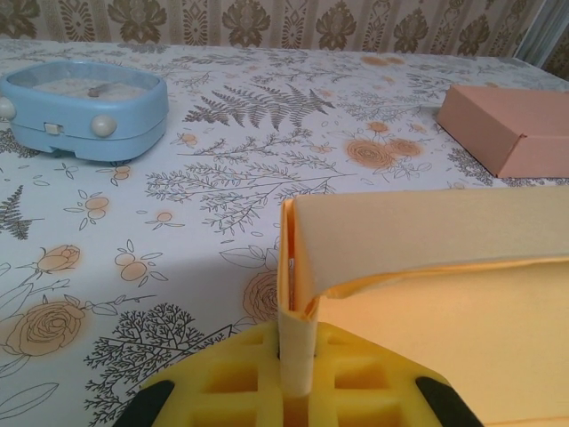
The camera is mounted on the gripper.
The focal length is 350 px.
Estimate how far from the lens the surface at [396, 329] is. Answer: 10.9 centimeters.
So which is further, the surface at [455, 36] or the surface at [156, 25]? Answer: The surface at [455, 36].
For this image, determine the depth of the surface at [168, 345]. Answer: 15.3 centimeters.
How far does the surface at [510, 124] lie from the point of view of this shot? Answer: 29.1 centimeters.
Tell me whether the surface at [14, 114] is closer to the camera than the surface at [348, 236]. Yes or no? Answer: No.
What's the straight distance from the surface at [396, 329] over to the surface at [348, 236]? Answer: 5.4 centimeters.
